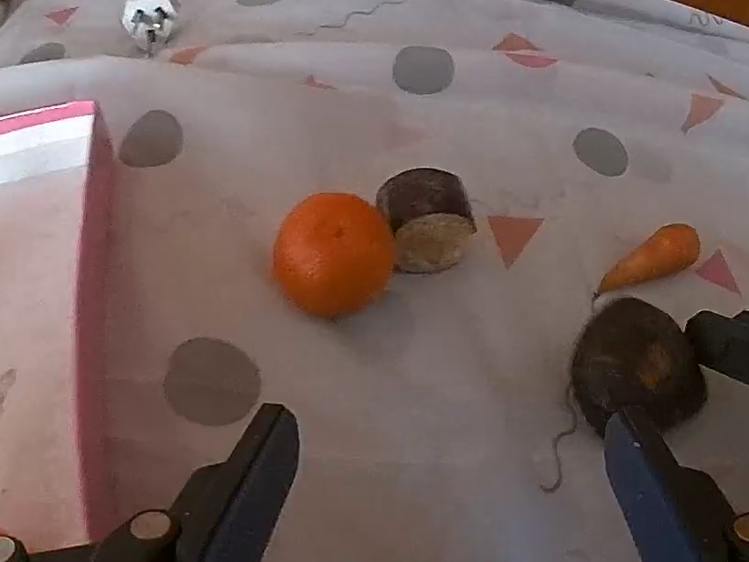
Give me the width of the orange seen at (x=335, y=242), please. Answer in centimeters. about 3.8 cm
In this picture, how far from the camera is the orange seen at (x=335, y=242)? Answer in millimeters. about 164 mm
